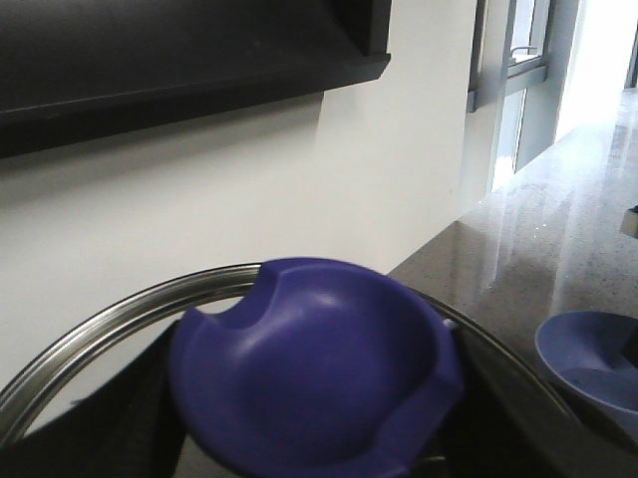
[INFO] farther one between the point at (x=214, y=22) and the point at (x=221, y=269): The point at (x=214, y=22)
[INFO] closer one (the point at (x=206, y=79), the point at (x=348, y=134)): The point at (x=206, y=79)
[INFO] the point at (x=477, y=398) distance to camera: 10.1 cm
